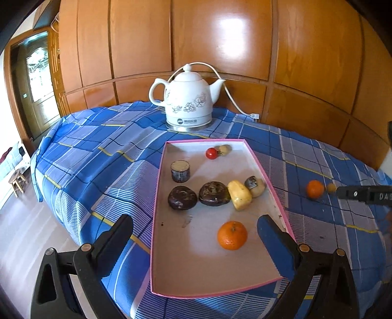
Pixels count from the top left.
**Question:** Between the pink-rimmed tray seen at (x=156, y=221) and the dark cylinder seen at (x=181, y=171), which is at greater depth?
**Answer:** The dark cylinder

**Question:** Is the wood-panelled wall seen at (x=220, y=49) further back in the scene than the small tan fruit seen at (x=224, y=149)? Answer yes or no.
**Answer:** Yes

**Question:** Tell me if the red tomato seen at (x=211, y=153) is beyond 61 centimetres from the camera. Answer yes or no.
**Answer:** No

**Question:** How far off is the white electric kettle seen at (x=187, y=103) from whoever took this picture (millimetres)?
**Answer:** 378 millimetres

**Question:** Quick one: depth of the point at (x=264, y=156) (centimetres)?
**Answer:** 34.6 centimetres

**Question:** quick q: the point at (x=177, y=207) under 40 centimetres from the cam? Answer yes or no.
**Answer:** Yes

